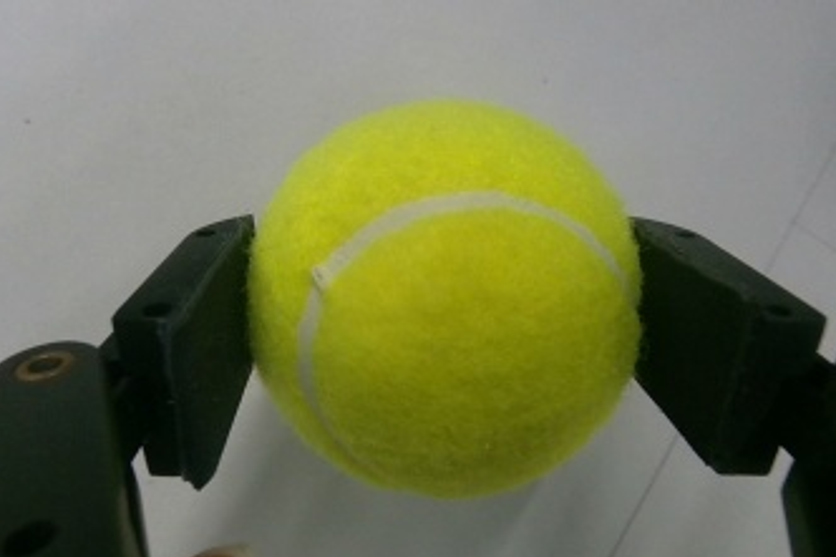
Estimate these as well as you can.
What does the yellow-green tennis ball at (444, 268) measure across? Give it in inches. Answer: About 2.6 inches, judging by the image.
